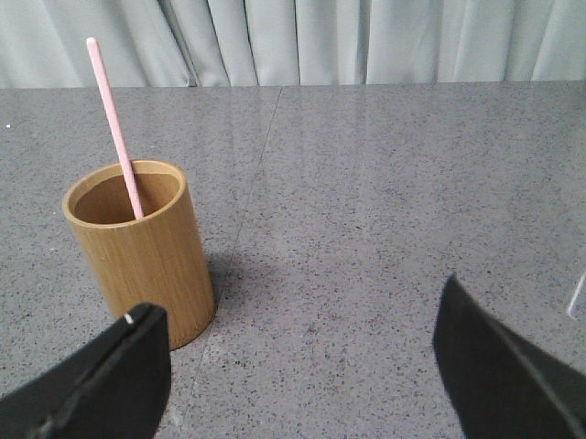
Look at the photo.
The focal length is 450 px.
Input: For this image, determine the depth of pixel x=317, y=71.
(1) 135.4 cm
(2) 73.9 cm
Output: 2
Input: Pixel x=519, y=196 is how far from the camera?
(1) 23.2 cm
(2) 48.7 cm
Output: 2
Input: i need the depth for pixel x=344, y=20
(1) 44.3 cm
(2) 170.0 cm
(3) 108.6 cm
(4) 69.3 cm
Output: 4
Input: What's the 3D distance pixel x=194, y=32 to pixel x=523, y=74?
(1) 81.8 cm
(2) 128.8 cm
(3) 51.9 cm
(4) 202.9 cm
Output: 3
Input: Which is the closer of the two, pixel x=482, y=294 or pixel x=194, y=32?
(1) pixel x=194, y=32
(2) pixel x=482, y=294
Output: 2
